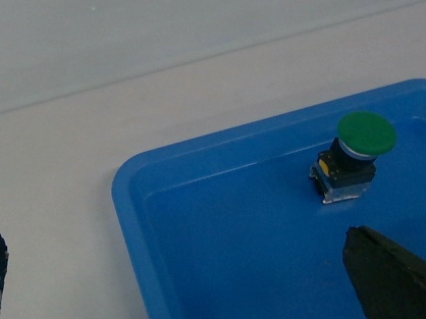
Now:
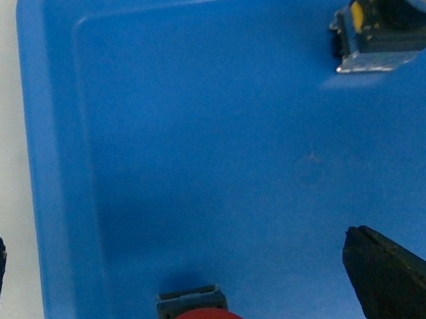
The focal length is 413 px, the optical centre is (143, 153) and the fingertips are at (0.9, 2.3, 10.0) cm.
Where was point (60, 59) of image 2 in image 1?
[143, 220]
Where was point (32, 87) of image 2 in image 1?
[130, 235]
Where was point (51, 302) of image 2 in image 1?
out of view
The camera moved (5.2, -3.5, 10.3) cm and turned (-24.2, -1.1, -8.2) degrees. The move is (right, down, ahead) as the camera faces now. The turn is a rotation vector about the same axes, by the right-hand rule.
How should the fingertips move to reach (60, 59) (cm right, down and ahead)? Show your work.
Same point in image 1: (143, 220)
Lens distortion: small
Corrected for the turn = (143, 220) rotated by (24.2, 1.1, 8.2) degrees = (154, 43)
Shift in x = 154 - 60 = 94 px
Pixels from centre = 154 - 143 = 11 px
Depth = (focal length · move right - pixels from centre · move ahead) / shift = (413 · 5.2 - 11 · 10.3) / 94 = (2147.6 - 113.3) / 94 = 2034.3 / 94 = 21.6 cm
Right of the camera = (x - centre x) · depth / focal length = (60 - 143) · 21.6 / 413 = -4.3 cm
Down from the camera = (y - centre y) · depth / focal length = (59 - 153) · 21.6 / 413 = -4.9 cm
Offset = (right, down, depth) - fingertips = (-4.3, -4.9, 21.6) - (0.9, 2.3, 10.0) = (-5.2, -7.2, 11.6) cm
Between the fingers? no
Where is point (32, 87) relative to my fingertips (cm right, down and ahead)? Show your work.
Same point in image 1: (130, 235)
Lens distortion: small
Corrected for the turn = (130, 235) rotated by (24.2, 1.1, 8.2) degrees = (139, 56)
Shift in x = 139 - 32 = 107 px
Pixels from centre = 139 - 143 = -4 px
Depth = (focal length · move right - pixels from centre · move ahead) / shift = (413 · 5.2 - (-4) · 10.3) / 107 = (2147.6 - (-41.2)) / 107 = 2188.8 / 107 = 20.5 cm
Right of the camera = (x - centre x) · depth / focal length = (32 - 143) · 20.5 / 413 = -5.5 cm
Down from the camera = (y - centre y) · depth / focal length = (87 - 153) · 20.5 / 413 = -3.3 cm
Offset = (right, down, depth) - fingertips = (-5.5, -3.3, 20.5) - (0.9, 2.3, 10.0) = (-6.4, -5.6, 10.5) cm
Between the fingers? no
